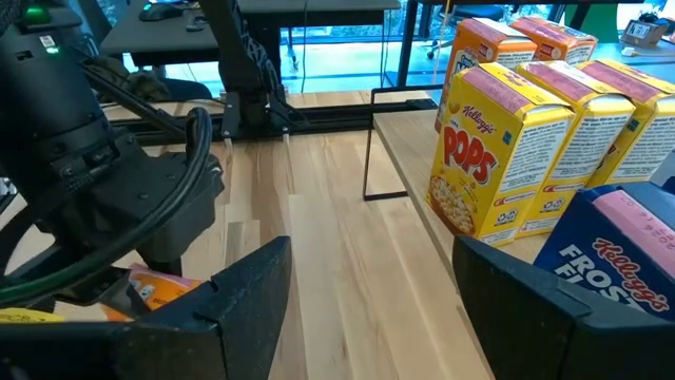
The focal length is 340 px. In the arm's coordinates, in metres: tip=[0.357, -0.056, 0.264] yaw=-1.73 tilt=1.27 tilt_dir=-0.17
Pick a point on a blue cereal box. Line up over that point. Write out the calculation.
Blue cereal box: pixel (608, 251)
Going straight down, the gripper lands: below the picture
Error right in the picture ≈ 0.095 m
Error up in the picture ≈ 0.016 m
Picture right, in the arm's axes = (cos(yaw), sin(yaw)) = (cos(-1.73), sin(-1.73)) = (-0.159, -0.987)
Picture up, in the arm's axes = (-sin(yaw), cos(yaw)) = (0.987, -0.159)
Move = error right × picture right + error up × picture up = 0.095 × (-0.159, -0.987) + 0.016 × (0.987, -0.159) = (0.001, -0.096) m
Goal = tip + move = (0.357, -0.056) + (0.001, -0.096) = (0.358, -0.152) m
Length of the move = √(0.001² + (-0.096)²) = 0.096 m
Lined up to begin with (within 0.02 m)? 0.096 ≥ 0.02, so no
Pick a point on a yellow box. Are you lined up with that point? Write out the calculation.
Yellow box: pixel (504, 128)
Going straight down, the gripper lands: below the picture
Error right in the picture ≈ 0.087 m
Error up in the picture ≈ 0.112 m
Picture right, in the arm's axes = (cos(yaw), sin(yaw)) = (cos(-1.73), sin(-1.73)) = (-0.159, -0.987)
Picture up, in the arm's axes = (-sin(yaw), cos(yaw)) = (0.987, -0.159)
Move = error right × picture right + error up × picture up = 0.087 × (-0.159, -0.987) + 0.112 × (0.987, -0.159) = (0.097, -0.104) m
Goal = tip + move = (0.357, -0.056) + (0.097, -0.104) = (0.454, -0.160) m
Length of the move = √(0.097² + (-0.104)²) = 0.142 m
Lined up (within 0.02 m)? 0.142 ≥ 0.02, so no
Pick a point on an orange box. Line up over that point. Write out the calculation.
Orange box: pixel (488, 42)
Going straight down, the gripper lands: below the picture
Error right in the picture ≈ 0.118 m
Error up in the picture ≈ 0.247 m
Picture right, in the arm's axes = (cos(yaw), sin(yaw)) = (cos(-1.73), sin(-1.73)) = (-0.159, -0.987)
Picture up, in the arm's axes = (-sin(yaw), cos(yaw)) = (0.987, -0.159)
Move = error right × picture right + error up × picture up = 0.118 × (-0.159, -0.987) + 0.247 × (0.987, -0.159) = (0.225, -0.156) m
Goal = tip + move = (0.357, -0.056) + (0.225, -0.156) = (0.582, -0.212) m
Length of the move = √(0.225² + (-0.156)²) = 0.274 m
Lined up to begin with (within 0.02 m)? 0.274 ≥ 0.02, so no
